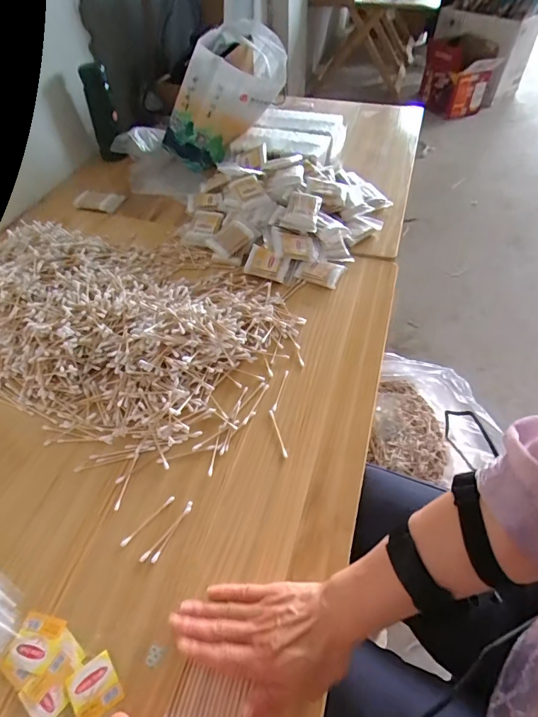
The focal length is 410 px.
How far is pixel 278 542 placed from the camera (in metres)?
0.470

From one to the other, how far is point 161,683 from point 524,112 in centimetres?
261.6

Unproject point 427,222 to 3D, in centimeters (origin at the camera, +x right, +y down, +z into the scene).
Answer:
(65.1, -55.8, 169.7)

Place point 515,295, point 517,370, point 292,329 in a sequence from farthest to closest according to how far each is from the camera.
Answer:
point 515,295 > point 517,370 > point 292,329

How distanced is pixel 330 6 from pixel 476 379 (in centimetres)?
211.9

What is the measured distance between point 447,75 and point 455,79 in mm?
46

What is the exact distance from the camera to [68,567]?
17.78 inches

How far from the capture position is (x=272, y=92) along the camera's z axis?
940 mm

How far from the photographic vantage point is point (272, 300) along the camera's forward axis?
728 mm

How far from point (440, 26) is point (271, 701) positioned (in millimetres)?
2543

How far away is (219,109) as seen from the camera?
2.994 ft

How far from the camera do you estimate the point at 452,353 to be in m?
1.427

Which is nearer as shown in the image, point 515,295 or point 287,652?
point 287,652

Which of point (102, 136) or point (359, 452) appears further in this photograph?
point (102, 136)

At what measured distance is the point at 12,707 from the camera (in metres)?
0.378

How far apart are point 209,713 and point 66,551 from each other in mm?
221

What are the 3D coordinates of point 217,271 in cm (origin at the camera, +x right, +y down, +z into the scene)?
(-9.6, -16.3, 77.9)

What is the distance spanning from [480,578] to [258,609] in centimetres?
20.8

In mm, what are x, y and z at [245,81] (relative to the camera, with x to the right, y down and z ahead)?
(-48, -576, 862)

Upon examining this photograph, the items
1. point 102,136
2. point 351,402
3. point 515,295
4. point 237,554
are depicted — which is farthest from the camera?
point 515,295

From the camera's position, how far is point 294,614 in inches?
15.15

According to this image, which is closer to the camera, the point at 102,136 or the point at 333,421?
the point at 333,421

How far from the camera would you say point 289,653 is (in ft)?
1.183
